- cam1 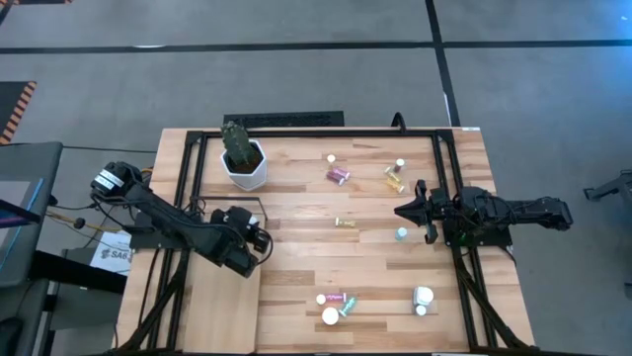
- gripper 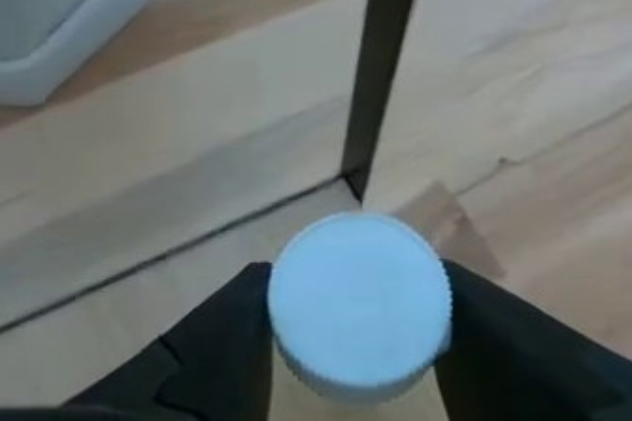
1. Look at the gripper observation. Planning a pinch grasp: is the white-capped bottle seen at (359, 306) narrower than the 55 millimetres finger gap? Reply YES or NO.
YES.
